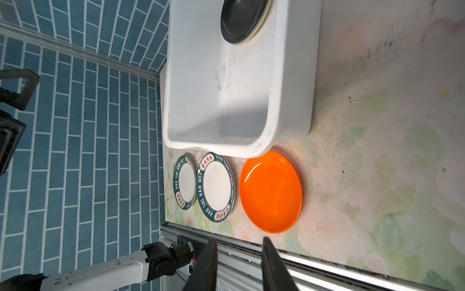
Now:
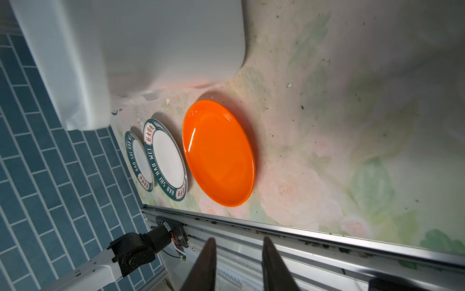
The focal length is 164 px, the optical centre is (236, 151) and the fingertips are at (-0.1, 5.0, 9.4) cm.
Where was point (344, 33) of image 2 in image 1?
[374, 138]
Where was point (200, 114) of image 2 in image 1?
[261, 158]
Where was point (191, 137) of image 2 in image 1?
[249, 173]
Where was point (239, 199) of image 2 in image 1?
[280, 228]
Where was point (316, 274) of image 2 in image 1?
out of view
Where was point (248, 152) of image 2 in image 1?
[298, 193]
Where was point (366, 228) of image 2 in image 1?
[384, 265]
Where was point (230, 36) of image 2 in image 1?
[300, 119]
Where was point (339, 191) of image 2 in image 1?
[364, 234]
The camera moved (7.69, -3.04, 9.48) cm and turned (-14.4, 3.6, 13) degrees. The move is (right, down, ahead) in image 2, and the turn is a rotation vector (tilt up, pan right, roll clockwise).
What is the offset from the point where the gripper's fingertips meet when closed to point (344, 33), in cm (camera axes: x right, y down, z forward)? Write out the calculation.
Same point in image 1: (374, 138)
Lens distortion: small, but non-square pixels can throw off triangulation
Estimated depth ≈ 11.9 cm
Right of the camera ≈ 7.9 cm
Down from the camera ≈ -8.1 cm
Offset = (right, down, depth) − fingertips = (7.9, -8.1, 11.9) − (-0.1, 5.0, 9.4) = (8.0, -13.1, 2.5) cm
Would closing now pinch that exact spot? no
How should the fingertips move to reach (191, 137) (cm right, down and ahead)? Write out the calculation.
Same point in image 1: (249, 173)
Lens distortion: small
With the camera's turn undone = (249, 173) rotated by (14.4, -3.6, -13) degrees = (239, 130)
Parallax in x = 239 − 191 = 48 px
Pixels from centre = 239 − 236 = 3 px
Depth = (focal length × move right − pixels from centre × move ahead) ÷ parallax = (164 × 7.69 − 3 × 9.48) ÷ 48 = (1261.16 − 28.44) ÷ 48 = 1232.72 ÷ 48 = 25.7 cm
Right of the camera ≈ -6.9 cm
Down from the camera ≈ -2.1 cm
Offset = (right, down, depth) − fingertips = (-6.9, -2.1, 25.7) − (-0.1, 5.0, 9.4) = (-6.8, -7.1, 16.3) cm
Would closing now pinch that exact spot? no
